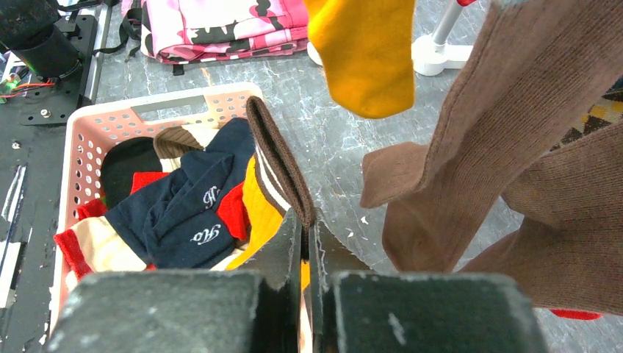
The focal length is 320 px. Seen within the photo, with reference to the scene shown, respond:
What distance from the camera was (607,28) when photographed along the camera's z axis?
0.079m

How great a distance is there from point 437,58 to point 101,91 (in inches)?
19.40

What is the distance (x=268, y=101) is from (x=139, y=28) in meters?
0.241

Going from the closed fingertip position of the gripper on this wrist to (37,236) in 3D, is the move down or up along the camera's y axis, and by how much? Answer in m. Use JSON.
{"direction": "down", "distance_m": 0.053}

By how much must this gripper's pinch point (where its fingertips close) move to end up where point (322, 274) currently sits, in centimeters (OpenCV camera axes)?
(0.4, 0.6, -7.5)

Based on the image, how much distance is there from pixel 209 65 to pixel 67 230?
0.297m

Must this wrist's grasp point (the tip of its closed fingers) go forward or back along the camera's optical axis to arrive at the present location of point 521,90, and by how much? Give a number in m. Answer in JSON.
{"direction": "back", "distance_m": 0.054}

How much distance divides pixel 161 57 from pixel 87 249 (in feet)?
0.947

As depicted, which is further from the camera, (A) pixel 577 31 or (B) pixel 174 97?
(B) pixel 174 97

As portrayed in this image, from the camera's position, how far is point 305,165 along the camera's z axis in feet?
1.385

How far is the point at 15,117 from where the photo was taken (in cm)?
42.6

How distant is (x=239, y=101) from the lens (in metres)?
0.380

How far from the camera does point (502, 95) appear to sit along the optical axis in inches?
3.87

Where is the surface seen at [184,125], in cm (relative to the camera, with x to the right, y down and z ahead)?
(-15.4, -6.4, 38.7)

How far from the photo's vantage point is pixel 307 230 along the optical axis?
0.112 m

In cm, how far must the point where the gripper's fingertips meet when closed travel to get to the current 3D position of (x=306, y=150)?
28.6

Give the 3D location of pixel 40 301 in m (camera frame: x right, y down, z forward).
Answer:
(-0.295, 0.135, 0.345)

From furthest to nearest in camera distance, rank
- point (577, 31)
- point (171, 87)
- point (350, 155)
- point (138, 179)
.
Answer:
point (171, 87) → point (350, 155) → point (138, 179) → point (577, 31)

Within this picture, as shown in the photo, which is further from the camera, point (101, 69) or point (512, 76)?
point (101, 69)

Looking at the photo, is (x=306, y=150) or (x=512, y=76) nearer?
(x=512, y=76)

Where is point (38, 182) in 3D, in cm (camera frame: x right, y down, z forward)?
(-34.1, 0.6, 39.5)

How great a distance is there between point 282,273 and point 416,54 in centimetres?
48.5

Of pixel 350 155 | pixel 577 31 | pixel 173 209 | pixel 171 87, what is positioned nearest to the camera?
pixel 577 31

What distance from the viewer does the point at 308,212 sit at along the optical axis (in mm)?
123

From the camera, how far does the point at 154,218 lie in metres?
0.331

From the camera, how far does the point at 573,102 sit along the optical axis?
3.69 inches

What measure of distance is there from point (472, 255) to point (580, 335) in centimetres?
13.8
